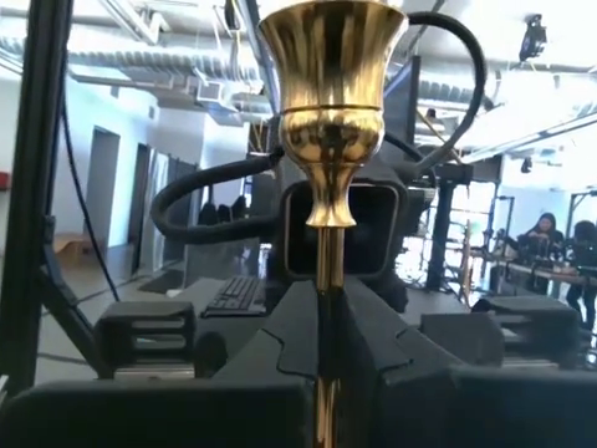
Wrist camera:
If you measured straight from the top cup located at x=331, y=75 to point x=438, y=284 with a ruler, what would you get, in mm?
1250
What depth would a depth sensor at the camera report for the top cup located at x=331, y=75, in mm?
89
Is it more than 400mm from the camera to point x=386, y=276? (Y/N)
N
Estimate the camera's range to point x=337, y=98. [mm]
90
